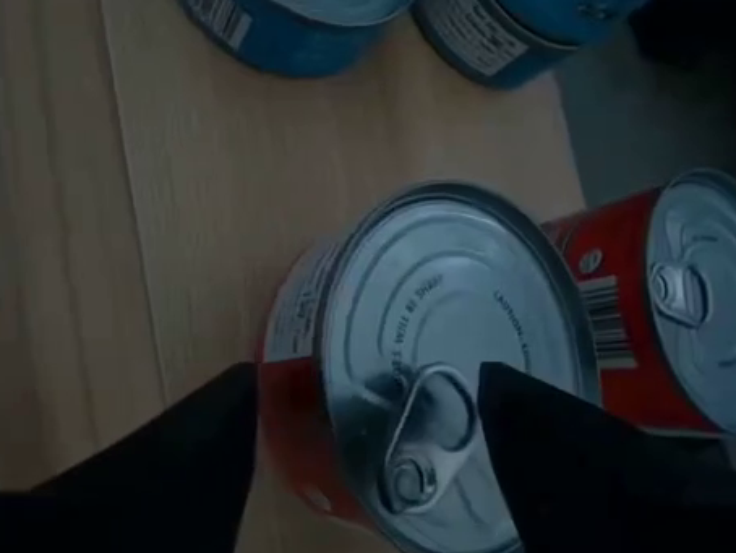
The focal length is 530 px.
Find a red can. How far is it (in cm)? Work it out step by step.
Position in the image: (678, 260)
Edges: (649, 189), (731, 432)
Size in the image = sqrt((731 - 649)**2 + (432 - 189)**2) = 256 px
Real size ~ 7.9 cm
Depth = focal length * real size / size in the image = 530 * 7.9 / 256 = 16.4 cm
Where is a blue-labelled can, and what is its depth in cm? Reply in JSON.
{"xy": [501, 39], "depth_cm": 19.9}
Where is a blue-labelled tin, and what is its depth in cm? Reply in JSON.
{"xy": [295, 38], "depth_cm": 16.4}
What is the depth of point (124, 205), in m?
0.298
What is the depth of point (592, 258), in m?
0.169
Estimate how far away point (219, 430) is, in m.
0.077
